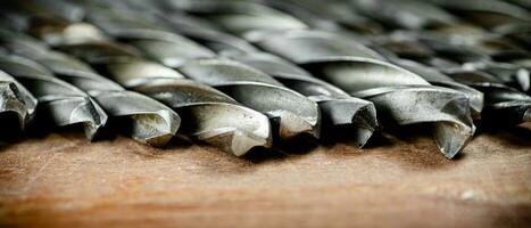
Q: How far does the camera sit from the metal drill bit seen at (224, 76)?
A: about 6.3 inches
